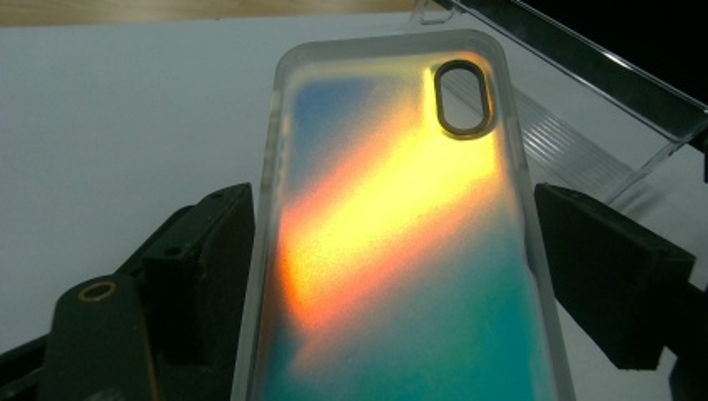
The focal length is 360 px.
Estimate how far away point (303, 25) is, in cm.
38.1
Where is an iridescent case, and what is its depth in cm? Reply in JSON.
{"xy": [399, 311], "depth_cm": 7.9}
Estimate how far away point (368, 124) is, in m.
0.096
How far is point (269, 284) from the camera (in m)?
0.084
